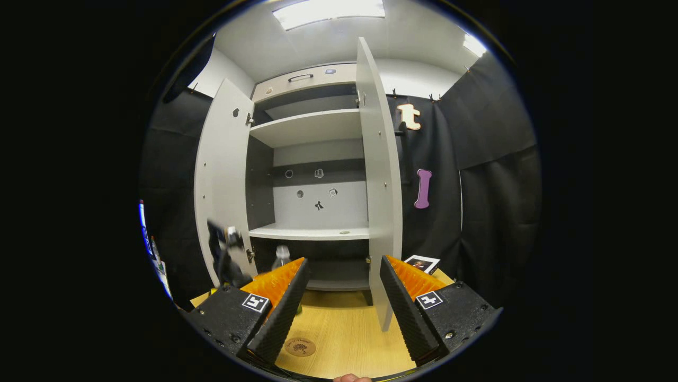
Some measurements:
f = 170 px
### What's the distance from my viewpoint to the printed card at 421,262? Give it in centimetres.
~64.4cm

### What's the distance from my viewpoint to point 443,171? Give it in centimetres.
~105.5cm

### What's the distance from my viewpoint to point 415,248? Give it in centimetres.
~107.3cm

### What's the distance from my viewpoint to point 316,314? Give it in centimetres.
~47.7cm

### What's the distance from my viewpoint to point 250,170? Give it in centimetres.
~63.3cm

